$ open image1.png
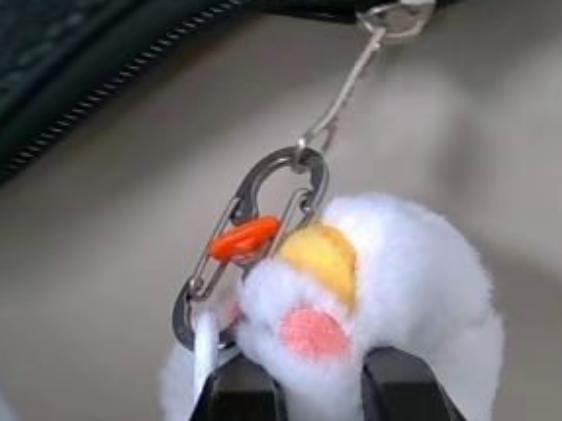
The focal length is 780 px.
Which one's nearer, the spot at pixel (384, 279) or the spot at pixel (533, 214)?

spot at pixel (384, 279)

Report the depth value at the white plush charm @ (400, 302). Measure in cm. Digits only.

9.0

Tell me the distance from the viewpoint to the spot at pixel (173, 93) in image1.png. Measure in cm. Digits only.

14.7

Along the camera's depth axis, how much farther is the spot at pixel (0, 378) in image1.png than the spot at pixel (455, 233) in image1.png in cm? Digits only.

4.5

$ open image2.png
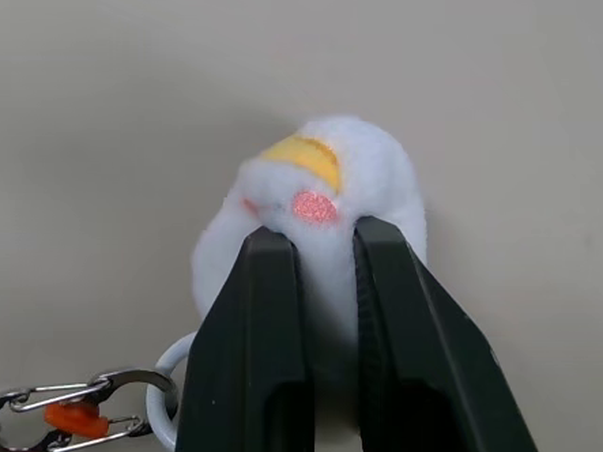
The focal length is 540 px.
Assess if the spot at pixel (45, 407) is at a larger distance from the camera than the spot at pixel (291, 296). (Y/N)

Y.

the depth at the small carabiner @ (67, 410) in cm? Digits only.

10.4

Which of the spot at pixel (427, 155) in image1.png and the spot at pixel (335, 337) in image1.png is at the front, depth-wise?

spot at pixel (335, 337) in image1.png

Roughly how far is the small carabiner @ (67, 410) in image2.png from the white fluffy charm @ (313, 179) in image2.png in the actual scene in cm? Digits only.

6.7

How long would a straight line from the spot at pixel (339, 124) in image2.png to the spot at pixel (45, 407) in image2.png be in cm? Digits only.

8.1

